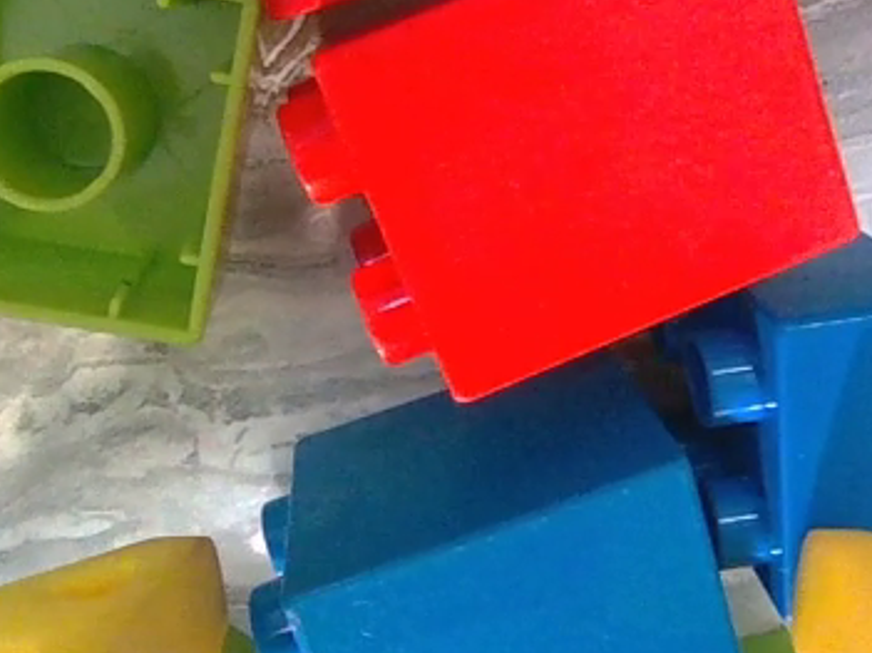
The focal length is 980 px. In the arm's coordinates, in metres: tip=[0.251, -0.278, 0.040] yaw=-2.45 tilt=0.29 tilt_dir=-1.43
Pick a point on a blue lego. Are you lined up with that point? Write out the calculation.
Blue lego: at (498, 602)
Where the gripper would land: (505, 586)
Gap right in the picture ≈ -0.002 m
Gap up in the picture ≈ 0.004 m
Picture right, in the arm's axes = (cos(yaw), sin(yaw)) = (cos(-2.45), sin(-2.45)) = (-0.770, -0.638)
Picture up, in the arm's axes = (-sin(yaw), cos(yaw)) = (0.638, -0.770)
Move = gap right × picture right + gap up × picture up = -0.002 × (-0.770, -0.638) + 0.004 × (0.638, -0.770) = (0.004, -0.002) m
New position = tip + move = (0.251, -0.278) + (0.004, -0.002) = (0.255, -0.280) m
Distance to move = √(0.004² + (-0.002)²) = 0.004 m
Lined up (within 0.02 m)? 0.004 < 0.02, so yes
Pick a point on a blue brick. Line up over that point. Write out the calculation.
Blue brick: at (831, 373)
Where the gripper would land: (505, 586)
Gap right in the picture ≈ 0.029 m
Gap up in the picture ≈ 0.021 m
Picture right, in the arm's axes = (cos(yaw), sin(yaw)) = (cos(-2.45), sin(-2.45)) = (-0.770, -0.638)
Picture up, in the arm's axes = (-sin(yaw), cos(yaw)) = (0.638, -0.770)
Move = gap right × picture right + gap up × picture up = 0.029 × (-0.770, -0.638) + 0.021 × (0.638, -0.770) = (-0.009, -0.035) m
New position = tip + move = (0.251, -0.278) + (-0.009, -0.035) = (0.242, -0.313) m
Distance to move = √((-0.009)² + (-0.035)²) = 0.036 m
Lined up before moving (within 0.02 m)? 0.036 ≥ 0.02, so no
